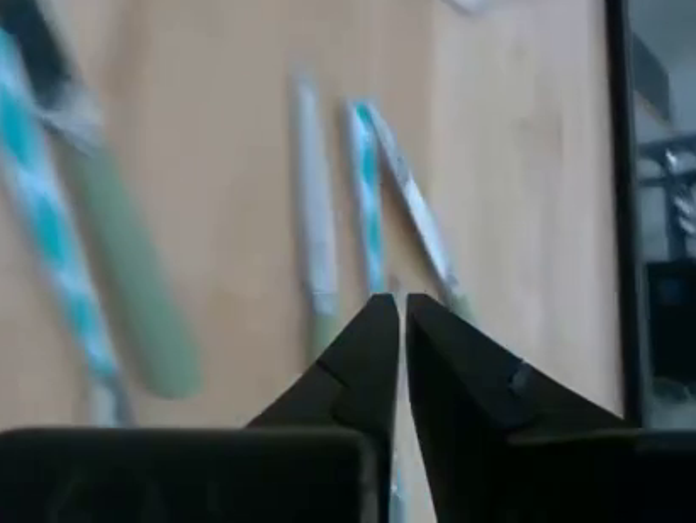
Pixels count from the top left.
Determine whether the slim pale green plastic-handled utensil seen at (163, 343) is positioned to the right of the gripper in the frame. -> No.
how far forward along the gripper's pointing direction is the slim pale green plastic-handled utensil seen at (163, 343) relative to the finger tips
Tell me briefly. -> Estimated 8.3 centimetres.
